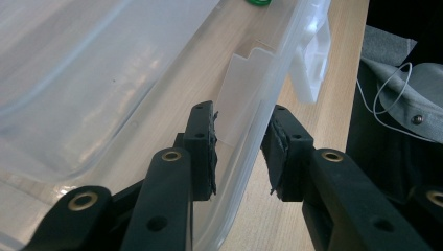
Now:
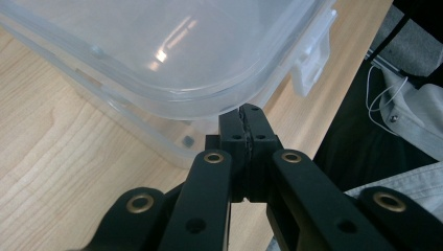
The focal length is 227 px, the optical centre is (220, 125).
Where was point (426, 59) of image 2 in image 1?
[396, 49]
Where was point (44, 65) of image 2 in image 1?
out of view
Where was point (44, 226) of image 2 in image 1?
out of view
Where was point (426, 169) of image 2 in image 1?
out of view
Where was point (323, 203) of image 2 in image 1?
on the gripper
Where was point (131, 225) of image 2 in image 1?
on the gripper
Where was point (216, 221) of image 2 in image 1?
on the gripper
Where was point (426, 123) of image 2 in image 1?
out of view
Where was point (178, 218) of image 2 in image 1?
on the gripper
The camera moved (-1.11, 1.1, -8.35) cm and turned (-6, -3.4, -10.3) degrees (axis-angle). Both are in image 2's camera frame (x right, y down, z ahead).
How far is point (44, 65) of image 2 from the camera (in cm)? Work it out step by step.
Match in image 1: out of view, so can't triangulate
Depth by eye ≈ 24.0 cm
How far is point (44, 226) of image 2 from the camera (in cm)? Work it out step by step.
Match in image 1: out of view, so can't triangulate
Depth by eye ≈ 19.7 cm
